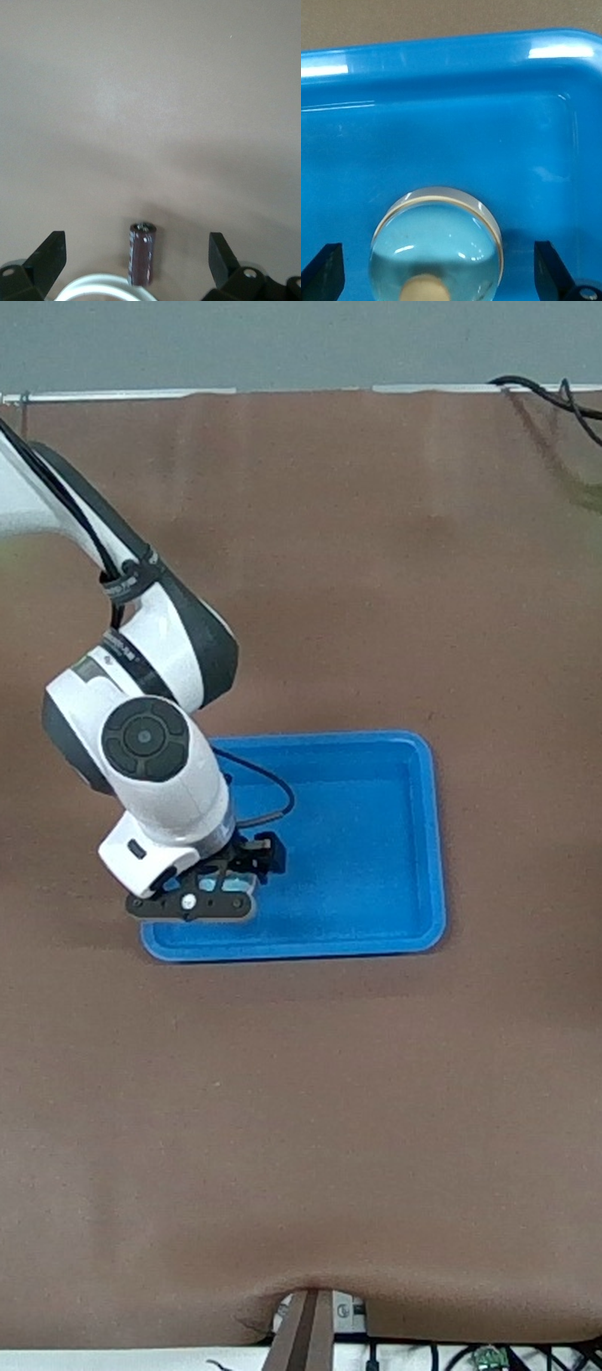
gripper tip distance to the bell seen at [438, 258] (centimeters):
3.6
